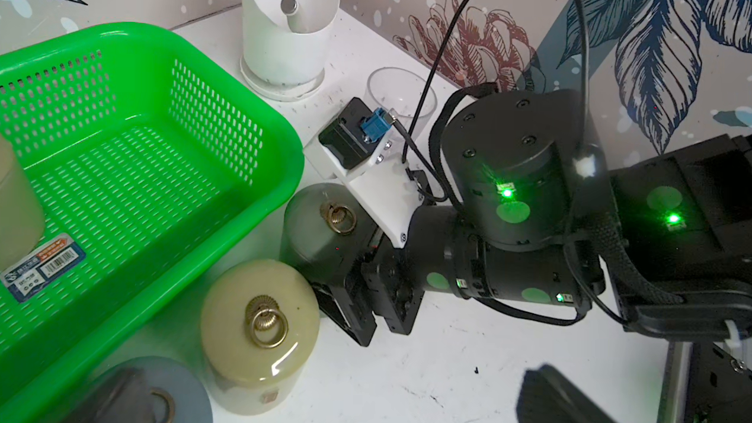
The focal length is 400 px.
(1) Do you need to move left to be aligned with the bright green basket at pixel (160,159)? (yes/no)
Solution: yes
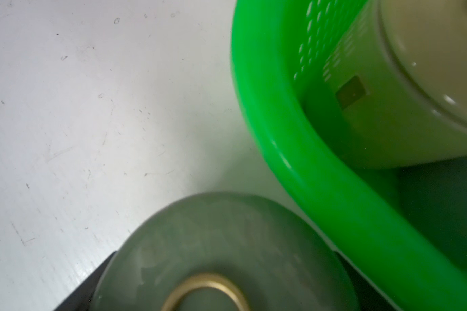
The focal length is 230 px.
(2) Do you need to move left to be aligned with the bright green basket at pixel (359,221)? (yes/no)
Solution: no
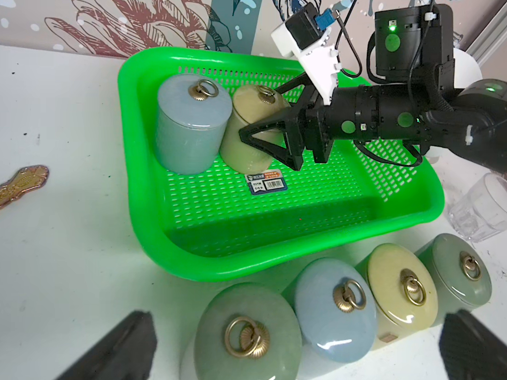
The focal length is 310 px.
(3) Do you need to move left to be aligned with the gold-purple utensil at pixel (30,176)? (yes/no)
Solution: yes
